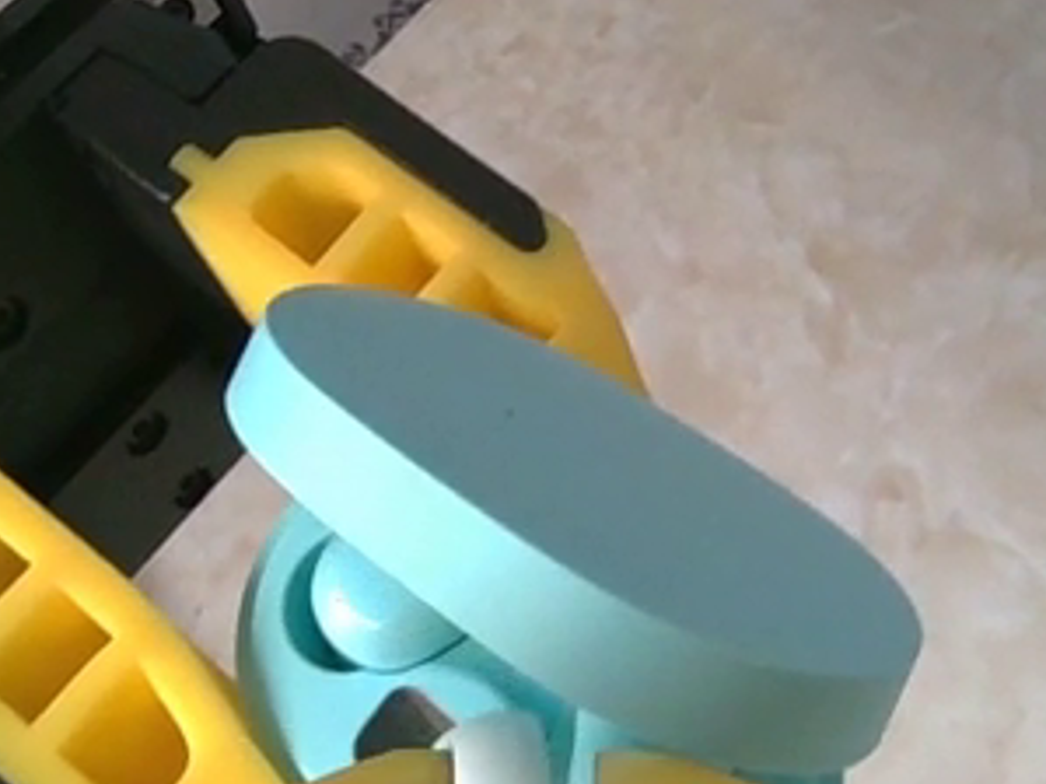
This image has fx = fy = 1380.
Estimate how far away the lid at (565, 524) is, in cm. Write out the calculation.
Actual size ≈ 5.3 cm
Endpoints: (256, 330), (884, 725)
Apparent size = √((884 − 256)² + (725 − 330)²) = 742 px
Distance from the camera = focal length × actual size ÷ apparent size = 1380 × 5.3 ÷ 742 = 9.9 cm
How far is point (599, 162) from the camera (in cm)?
58.2
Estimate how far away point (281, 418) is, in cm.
9.9
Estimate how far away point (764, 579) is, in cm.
10.0
